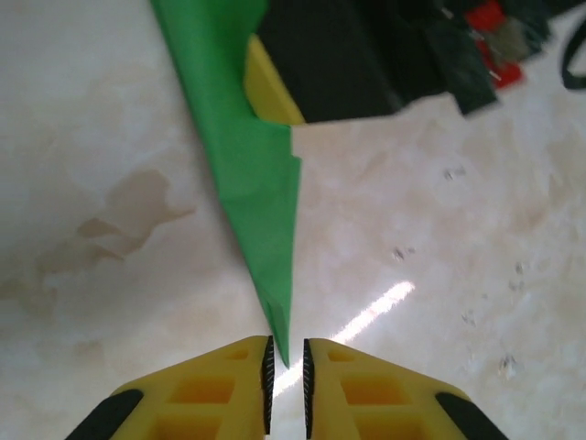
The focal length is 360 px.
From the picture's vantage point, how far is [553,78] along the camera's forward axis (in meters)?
0.220

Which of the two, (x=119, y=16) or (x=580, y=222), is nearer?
(x=119, y=16)

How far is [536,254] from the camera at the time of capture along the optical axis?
0.212 metres

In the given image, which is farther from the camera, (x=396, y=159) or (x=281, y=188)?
(x=396, y=159)

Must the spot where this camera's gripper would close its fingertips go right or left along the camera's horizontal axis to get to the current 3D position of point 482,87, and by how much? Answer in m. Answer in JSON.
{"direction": "right", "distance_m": 0.046}

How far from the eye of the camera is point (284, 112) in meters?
0.133

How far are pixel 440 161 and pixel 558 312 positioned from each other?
4.78 inches

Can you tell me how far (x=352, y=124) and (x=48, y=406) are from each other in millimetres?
177

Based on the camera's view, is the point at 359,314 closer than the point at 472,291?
Yes

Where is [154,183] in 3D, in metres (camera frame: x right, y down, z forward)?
(-0.056, -0.016, 0.150)

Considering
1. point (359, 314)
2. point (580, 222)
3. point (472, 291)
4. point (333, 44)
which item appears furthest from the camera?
point (580, 222)

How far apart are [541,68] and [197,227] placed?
225 millimetres

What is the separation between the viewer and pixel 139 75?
0.150 m

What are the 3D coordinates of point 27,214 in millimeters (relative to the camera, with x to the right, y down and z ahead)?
(-100, -3, 137)

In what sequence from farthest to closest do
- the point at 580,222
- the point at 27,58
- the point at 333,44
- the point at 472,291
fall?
the point at 580,222, the point at 472,291, the point at 27,58, the point at 333,44

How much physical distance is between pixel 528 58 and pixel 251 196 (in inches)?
4.20

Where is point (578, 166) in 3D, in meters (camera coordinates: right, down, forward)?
(0.183, -0.036, 0.224)

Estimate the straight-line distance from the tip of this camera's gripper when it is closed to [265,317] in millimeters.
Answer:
70

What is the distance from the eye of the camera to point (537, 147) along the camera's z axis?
21.4 cm

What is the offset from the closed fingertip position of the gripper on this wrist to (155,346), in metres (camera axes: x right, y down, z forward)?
(-0.056, 0.017, 0.055)

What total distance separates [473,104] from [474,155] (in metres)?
0.128

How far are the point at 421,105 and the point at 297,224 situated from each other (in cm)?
9.4

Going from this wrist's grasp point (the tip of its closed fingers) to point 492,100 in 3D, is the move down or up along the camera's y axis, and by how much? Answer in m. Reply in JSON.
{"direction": "up", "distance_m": 0.064}

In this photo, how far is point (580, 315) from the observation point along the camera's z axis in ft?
0.724

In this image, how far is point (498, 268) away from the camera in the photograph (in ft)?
0.666

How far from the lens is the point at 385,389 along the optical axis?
0.070 meters

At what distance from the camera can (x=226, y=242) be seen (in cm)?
15.9
